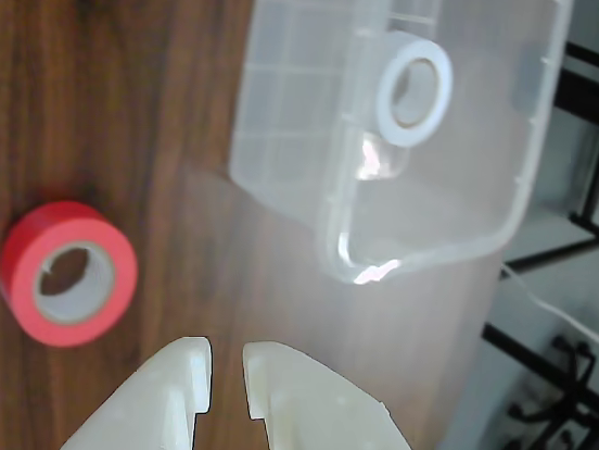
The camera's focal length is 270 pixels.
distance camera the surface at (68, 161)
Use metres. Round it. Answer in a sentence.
The surface at (68, 161) is at a depth of 0.16 metres.
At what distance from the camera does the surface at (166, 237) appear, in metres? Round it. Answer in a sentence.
The surface at (166, 237) lies at roughly 0.20 metres from the camera.
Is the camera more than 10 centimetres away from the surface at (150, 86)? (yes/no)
Yes.
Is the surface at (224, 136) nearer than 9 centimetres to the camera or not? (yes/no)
No.
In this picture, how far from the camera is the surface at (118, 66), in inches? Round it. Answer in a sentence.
The surface at (118, 66) sits 6 inches from the camera.
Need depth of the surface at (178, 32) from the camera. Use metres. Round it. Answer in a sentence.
Measured from the camera, the surface at (178, 32) is 0.17 metres away.
